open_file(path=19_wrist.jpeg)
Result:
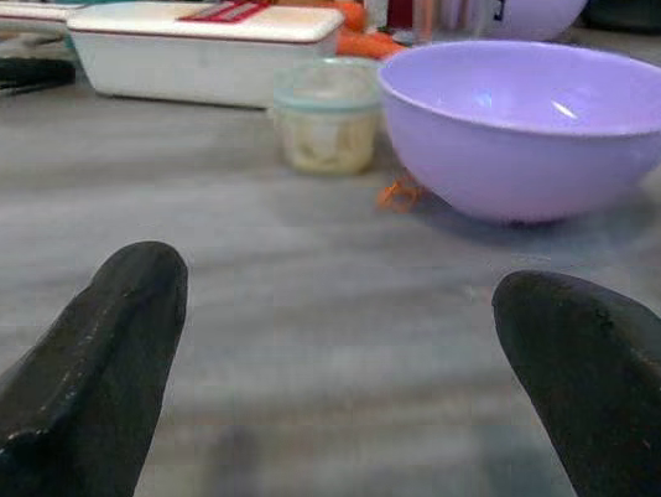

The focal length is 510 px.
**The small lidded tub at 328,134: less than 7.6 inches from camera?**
nope

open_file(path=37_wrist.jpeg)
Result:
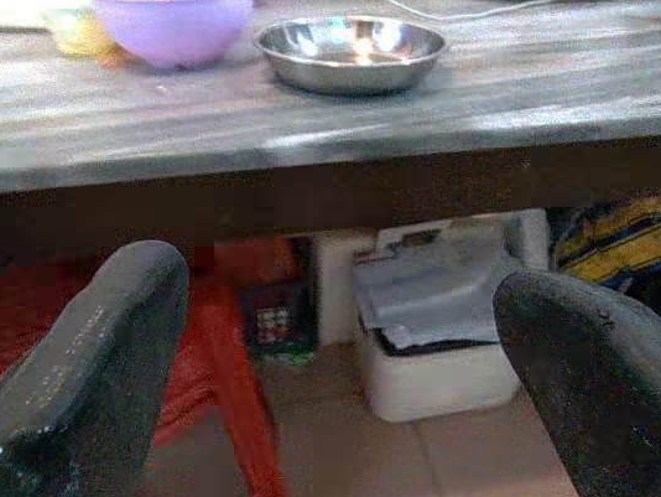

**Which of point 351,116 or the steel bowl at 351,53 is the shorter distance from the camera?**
In the depth comparison of point 351,116 and the steel bowl at 351,53, the closer one is point 351,116.

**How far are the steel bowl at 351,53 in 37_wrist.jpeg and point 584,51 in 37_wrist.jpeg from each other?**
The actual distance between the steel bowl at 351,53 in 37_wrist.jpeg and point 584,51 in 37_wrist.jpeg is close to 8.8 inches.

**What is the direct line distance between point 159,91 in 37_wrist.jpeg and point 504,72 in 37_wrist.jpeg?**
Going straight from point 159,91 in 37_wrist.jpeg to point 504,72 in 37_wrist.jpeg covers 10.9 inches.

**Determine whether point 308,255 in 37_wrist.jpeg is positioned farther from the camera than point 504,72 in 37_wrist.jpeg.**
yep

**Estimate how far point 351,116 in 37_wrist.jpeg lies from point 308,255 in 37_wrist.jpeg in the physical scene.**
A straight line from point 308,255 in 37_wrist.jpeg to point 351,116 in 37_wrist.jpeg would be 27.9 inches long.

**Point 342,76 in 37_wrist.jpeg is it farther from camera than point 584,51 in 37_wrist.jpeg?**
nope

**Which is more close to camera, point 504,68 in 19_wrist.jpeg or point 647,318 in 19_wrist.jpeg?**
Of point 647,318 in 19_wrist.jpeg and point 504,68 in 19_wrist.jpeg, the one nearer the lens is point 647,318 in 19_wrist.jpeg.

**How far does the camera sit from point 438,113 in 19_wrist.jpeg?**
From where the picture was taken, point 438,113 in 19_wrist.jpeg is about 7.5 inches away.

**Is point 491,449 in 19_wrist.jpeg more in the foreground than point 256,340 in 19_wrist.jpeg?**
yep

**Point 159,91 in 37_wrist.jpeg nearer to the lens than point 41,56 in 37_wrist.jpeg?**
yep

